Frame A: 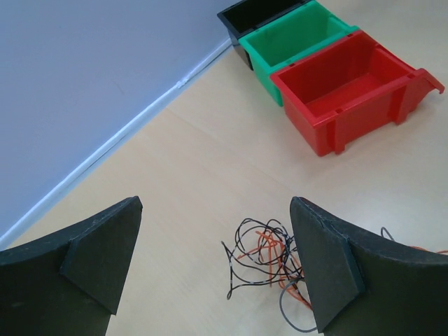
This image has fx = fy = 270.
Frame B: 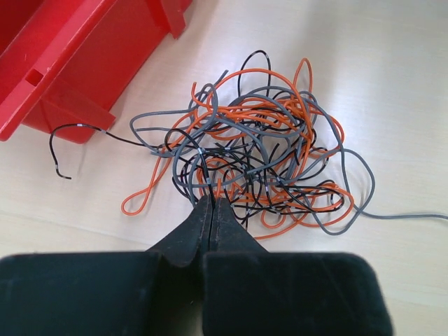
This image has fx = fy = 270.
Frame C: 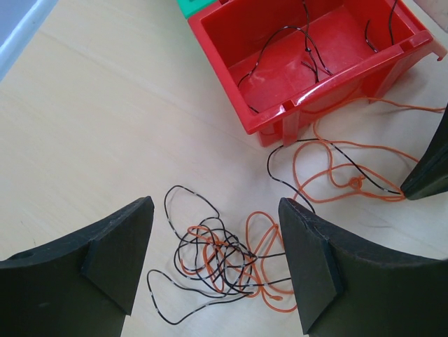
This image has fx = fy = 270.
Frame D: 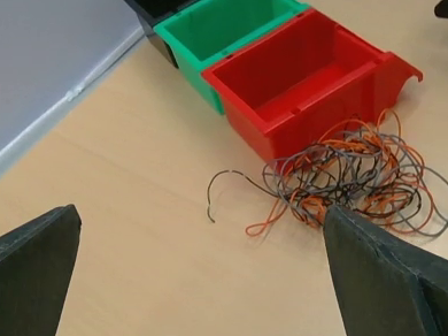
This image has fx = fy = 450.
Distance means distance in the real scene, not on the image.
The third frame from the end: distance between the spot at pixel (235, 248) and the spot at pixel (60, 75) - 13.1 cm
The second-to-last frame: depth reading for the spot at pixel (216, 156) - 28.2 cm
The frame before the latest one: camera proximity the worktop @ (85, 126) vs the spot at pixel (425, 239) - The spot at pixel (425, 239)
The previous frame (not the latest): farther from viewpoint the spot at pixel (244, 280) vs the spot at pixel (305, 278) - The spot at pixel (244, 280)
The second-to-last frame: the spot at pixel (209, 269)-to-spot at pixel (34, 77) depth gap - 10.4 cm
